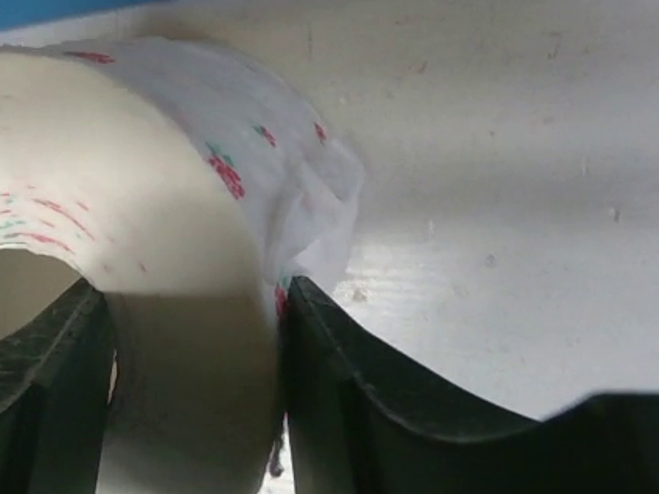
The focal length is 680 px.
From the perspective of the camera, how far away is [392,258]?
0.231 meters

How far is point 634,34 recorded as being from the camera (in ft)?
0.663

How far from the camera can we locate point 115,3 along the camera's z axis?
8.40 inches

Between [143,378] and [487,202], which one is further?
[487,202]

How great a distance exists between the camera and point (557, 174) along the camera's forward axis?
216 mm

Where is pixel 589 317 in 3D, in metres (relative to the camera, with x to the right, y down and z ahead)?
(0.079, 0.021, 0.228)

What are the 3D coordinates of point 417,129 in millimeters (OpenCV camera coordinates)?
(27, -37, 218)

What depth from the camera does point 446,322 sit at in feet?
0.770

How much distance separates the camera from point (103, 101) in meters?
0.109

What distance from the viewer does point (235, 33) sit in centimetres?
21.6

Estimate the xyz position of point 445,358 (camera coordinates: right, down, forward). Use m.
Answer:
(0.037, 0.037, 0.239)

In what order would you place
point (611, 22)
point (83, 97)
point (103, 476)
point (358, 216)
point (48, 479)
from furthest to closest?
point (358, 216)
point (611, 22)
point (103, 476)
point (83, 97)
point (48, 479)

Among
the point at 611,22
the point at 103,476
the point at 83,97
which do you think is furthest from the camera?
the point at 611,22

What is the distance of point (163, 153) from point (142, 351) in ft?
0.121

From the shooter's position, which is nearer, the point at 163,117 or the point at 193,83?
the point at 163,117

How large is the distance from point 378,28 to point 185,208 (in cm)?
12.1

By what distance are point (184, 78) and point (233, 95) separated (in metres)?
0.018

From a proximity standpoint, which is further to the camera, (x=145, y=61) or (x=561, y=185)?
(x=561, y=185)

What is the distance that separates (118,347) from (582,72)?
0.156 metres

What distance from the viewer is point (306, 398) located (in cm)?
10.8

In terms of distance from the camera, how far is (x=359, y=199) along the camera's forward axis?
0.226 m

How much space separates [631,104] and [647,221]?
3.5 cm

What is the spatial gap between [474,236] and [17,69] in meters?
0.155
